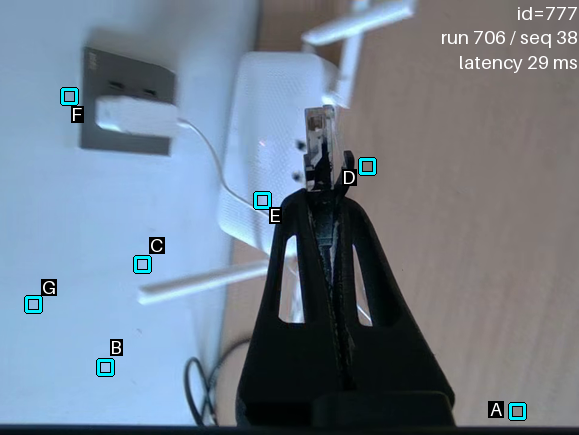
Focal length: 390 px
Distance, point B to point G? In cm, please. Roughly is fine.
11
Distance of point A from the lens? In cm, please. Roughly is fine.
29
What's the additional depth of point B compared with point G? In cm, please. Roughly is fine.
7
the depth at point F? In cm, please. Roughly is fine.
33
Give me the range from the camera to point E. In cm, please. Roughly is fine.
40
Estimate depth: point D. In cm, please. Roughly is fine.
36
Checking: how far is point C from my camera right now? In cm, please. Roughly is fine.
42
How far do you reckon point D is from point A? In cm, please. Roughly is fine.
23
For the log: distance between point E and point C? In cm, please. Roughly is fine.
15
